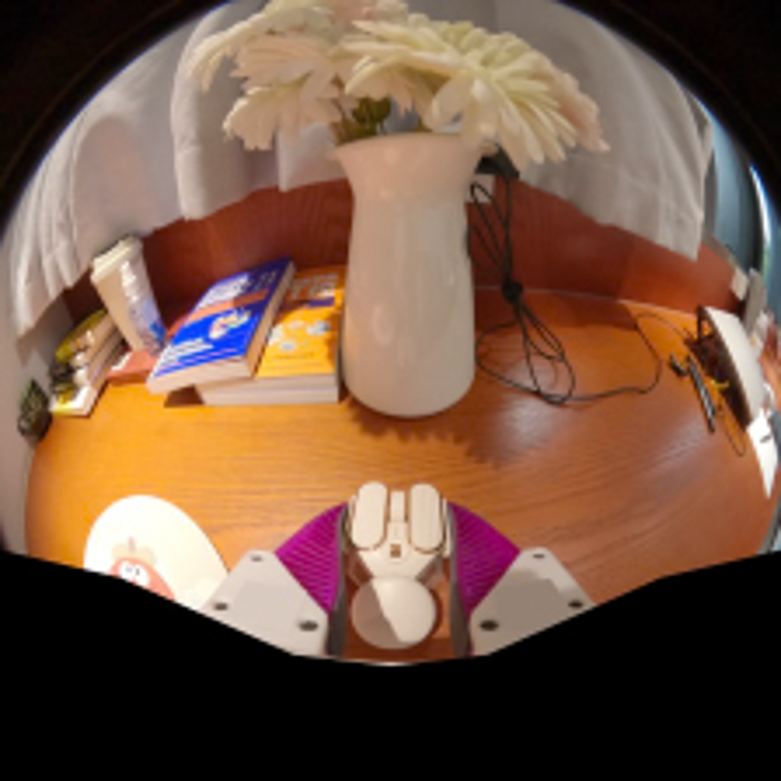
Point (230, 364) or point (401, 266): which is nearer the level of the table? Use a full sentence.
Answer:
Of point (230, 364) and point (401, 266), point (230, 364) is lower.
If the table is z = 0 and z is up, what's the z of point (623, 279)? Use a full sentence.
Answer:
Relative to the table, the height of point (623, 279) is 4.6 cm.
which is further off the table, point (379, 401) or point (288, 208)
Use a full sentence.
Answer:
The one that's higher is point (288, 208).
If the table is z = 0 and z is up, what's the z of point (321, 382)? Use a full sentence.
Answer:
Point (321, 382) is 2.7 cm above the table.
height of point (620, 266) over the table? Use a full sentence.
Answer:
Relative to the table, the height of point (620, 266) is 6.9 cm.
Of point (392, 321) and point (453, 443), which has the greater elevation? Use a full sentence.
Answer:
The one that's higher is point (392, 321).
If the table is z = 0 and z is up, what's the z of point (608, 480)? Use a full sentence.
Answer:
Relative to the table, the height of point (608, 480) is 0.0 cm.
